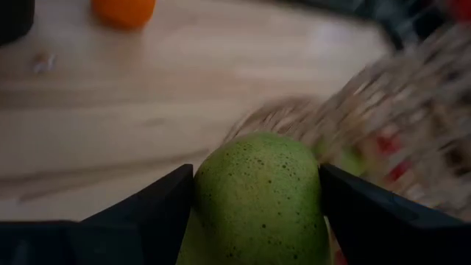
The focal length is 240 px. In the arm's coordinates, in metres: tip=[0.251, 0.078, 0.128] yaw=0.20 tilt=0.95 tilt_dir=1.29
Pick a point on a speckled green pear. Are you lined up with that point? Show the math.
Speckled green pear: at (257, 199)
Where the gripper would land if lowered vertically: (259, 176)
Offset right in the image ≈ -0.014 m
Offset up in the image ≈ -0.014 m
Image right, in the arm's axes = (cos(yaw), sin(yaw)) = (cos(0.20), sin(0.20)) = (0.980, 0.199)
Image up, in the arm's axes = (-sin(yaw), cos(yaw)) = (-0.199, 0.980)
Move = offset right × image right + offset up × image up = -0.014 × (0.980, 0.199) + (-0.014) × (-0.199, 0.980) = (-0.011, -0.017) m
Target = tip + move = (0.251, 0.078) + (-0.011, -0.017) = (0.240, 0.061) m
Distance to move = √((-0.011)² + (-0.017)²) = 0.02025 m
Lined up (within 0.02 m)? 0.02025 ≥ 0.02, so no
